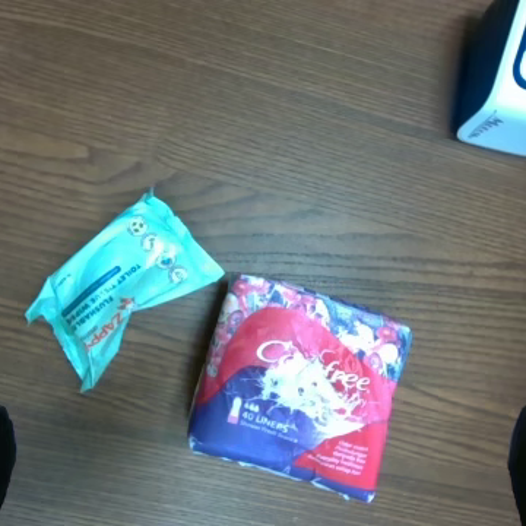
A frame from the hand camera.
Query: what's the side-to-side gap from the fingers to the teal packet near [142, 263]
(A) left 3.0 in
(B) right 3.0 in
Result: A
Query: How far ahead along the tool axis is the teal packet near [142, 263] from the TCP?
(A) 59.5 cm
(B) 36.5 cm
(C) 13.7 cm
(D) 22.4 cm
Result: D
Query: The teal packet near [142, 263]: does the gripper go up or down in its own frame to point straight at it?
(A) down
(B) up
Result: A
